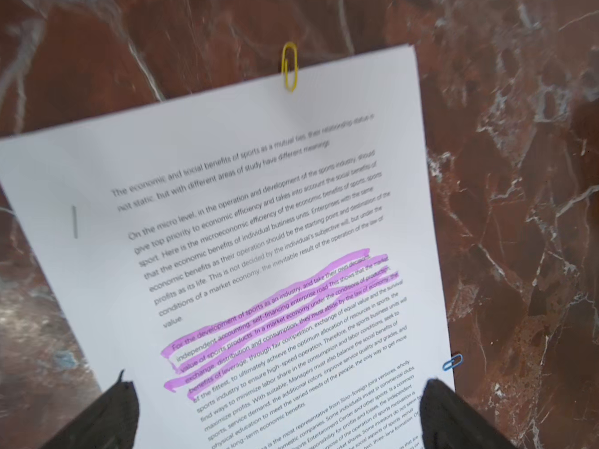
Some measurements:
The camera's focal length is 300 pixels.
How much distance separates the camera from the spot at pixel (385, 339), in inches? 8.3
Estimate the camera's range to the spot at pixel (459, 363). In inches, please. 9.7
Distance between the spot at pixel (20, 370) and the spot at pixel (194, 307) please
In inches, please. 3.0
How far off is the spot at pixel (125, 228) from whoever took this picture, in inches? 5.2
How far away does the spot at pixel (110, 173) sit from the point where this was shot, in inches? 5.0
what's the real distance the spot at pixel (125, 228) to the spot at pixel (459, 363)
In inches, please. 10.0
